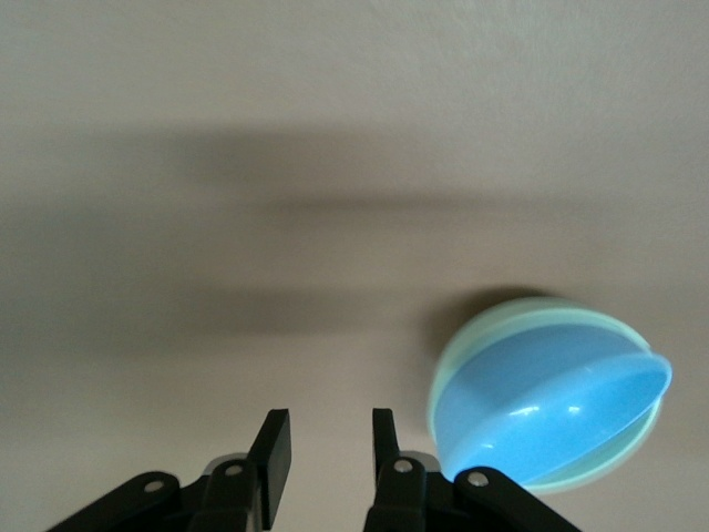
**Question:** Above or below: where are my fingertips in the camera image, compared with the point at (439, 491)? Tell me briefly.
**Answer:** The fingertips appear above the point at (439, 491) in the camera image.

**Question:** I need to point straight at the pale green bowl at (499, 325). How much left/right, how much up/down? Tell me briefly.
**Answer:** That's 90 mm right and 24 mm up.

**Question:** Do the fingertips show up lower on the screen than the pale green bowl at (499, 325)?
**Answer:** Yes.

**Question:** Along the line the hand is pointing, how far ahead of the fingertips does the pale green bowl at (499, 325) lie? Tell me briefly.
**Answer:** Looks like 82 mm.

